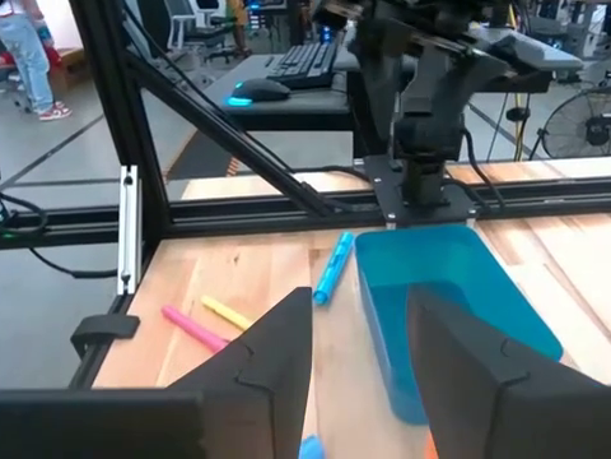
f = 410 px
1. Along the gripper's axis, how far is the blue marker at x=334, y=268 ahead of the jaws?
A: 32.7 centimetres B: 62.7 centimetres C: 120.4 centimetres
A
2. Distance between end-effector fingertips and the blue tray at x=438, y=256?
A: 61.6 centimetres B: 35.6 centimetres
B
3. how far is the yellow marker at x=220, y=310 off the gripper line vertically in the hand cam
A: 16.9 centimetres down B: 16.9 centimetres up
A
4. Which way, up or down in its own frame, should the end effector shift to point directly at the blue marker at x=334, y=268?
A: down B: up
A
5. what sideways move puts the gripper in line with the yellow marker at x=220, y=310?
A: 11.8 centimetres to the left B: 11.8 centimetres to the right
A
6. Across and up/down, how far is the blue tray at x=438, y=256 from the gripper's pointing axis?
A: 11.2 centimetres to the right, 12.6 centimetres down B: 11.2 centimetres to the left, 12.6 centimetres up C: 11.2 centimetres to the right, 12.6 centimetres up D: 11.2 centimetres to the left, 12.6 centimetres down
A
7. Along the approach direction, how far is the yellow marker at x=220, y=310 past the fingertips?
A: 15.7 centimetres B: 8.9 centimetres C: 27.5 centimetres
C
